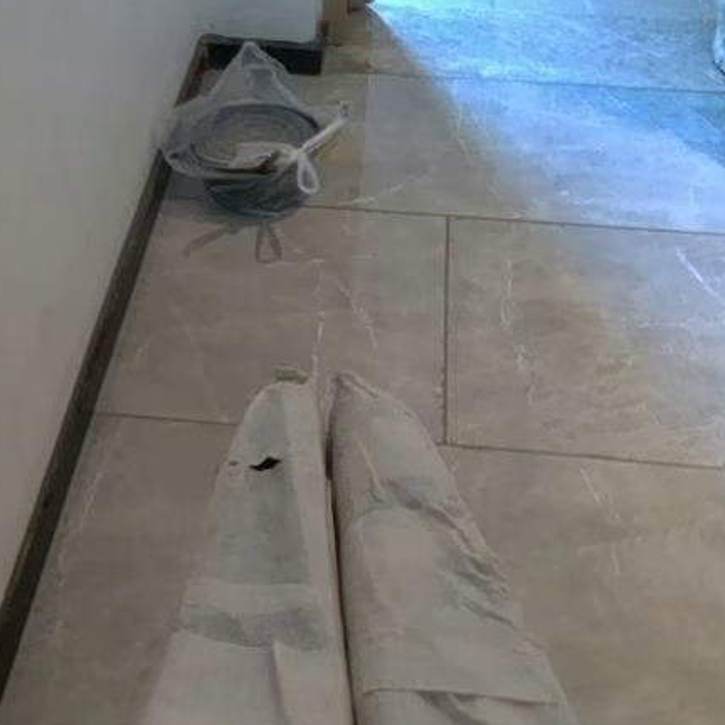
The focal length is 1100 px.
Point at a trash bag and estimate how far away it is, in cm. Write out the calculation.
Location: (243, 137)
Edge pixels: (212, 199), (289, 87)
Apparent span = √((289 − 212)² + (199 − 87)²) = 136 px
Actual span ≈ 17.3 cm
Depth = focal length × actual span / apparent span = 1100 × 17.3 / 136 = 139.9 cm
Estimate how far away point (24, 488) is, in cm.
96.1
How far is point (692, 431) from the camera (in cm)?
111.3
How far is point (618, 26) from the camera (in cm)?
175.7
